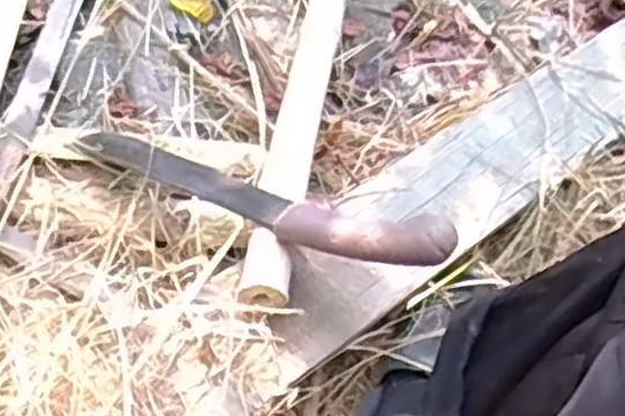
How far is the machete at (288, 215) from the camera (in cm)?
68.6
